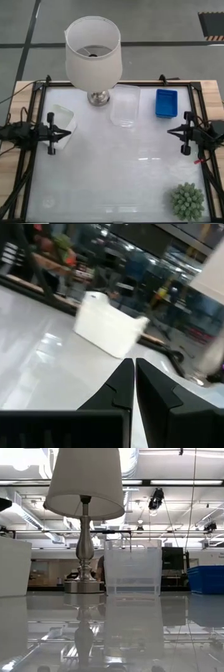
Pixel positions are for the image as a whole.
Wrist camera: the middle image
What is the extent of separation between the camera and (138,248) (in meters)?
4.400

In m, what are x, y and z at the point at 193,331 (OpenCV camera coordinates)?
(1.925, -0.111, 4.708)

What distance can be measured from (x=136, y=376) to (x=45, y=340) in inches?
17.65

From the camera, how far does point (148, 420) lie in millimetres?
82

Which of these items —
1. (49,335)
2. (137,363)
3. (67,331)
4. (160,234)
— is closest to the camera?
(137,363)

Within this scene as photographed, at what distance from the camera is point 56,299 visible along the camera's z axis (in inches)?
29.54

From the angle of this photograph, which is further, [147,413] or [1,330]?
[1,330]

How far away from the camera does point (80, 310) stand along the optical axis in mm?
597

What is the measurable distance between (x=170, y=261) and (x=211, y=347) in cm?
448.4

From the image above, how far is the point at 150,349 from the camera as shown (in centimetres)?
80.6

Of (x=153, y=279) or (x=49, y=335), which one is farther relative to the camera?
(x=153, y=279)

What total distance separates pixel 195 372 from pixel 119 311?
0.843 feet

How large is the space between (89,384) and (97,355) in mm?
144

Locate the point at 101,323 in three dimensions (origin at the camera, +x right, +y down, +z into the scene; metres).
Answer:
(-0.031, -0.037, 0.595)

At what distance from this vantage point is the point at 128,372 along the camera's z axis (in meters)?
0.086

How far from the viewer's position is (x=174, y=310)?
15.121 feet

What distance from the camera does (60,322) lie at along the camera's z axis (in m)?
0.647
